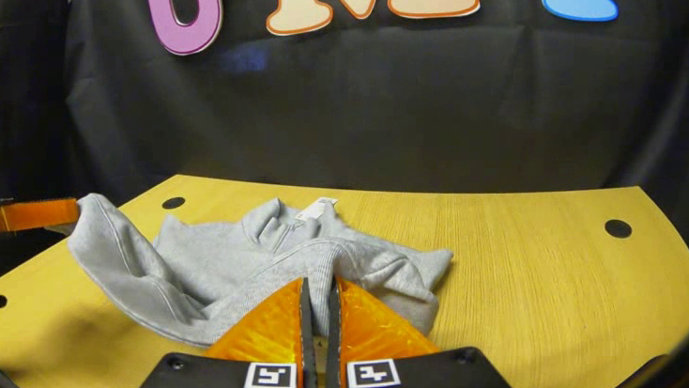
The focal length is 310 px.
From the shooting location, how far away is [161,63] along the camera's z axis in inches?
21.56

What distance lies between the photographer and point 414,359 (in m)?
0.07

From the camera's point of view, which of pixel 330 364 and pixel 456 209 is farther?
pixel 456 209

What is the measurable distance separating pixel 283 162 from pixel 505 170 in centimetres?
44.2

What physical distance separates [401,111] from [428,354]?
1.567ft

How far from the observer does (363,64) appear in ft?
1.53

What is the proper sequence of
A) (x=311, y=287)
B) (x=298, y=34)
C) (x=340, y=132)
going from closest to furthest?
1. (x=311, y=287)
2. (x=298, y=34)
3. (x=340, y=132)

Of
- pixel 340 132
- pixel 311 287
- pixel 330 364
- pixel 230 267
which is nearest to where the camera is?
pixel 330 364

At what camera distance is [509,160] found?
1.605ft

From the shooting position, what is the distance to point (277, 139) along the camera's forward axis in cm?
58.3

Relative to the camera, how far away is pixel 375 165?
0.57 metres

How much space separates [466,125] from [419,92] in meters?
0.10

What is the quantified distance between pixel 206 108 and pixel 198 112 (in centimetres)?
3.0

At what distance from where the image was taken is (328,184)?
2.025ft

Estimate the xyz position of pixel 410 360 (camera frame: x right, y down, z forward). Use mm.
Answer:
(20, 56, 73)

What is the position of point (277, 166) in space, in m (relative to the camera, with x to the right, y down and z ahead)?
(-0.141, -0.063, 0.621)

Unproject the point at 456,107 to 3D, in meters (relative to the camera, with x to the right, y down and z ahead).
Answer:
(0.194, -0.158, 0.466)

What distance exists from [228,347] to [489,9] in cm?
55.3

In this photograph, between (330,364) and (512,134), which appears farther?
(512,134)

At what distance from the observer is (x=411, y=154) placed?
0.54 m

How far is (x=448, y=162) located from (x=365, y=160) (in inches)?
6.13

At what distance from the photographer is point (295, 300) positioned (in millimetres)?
122

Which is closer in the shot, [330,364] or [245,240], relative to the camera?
[330,364]
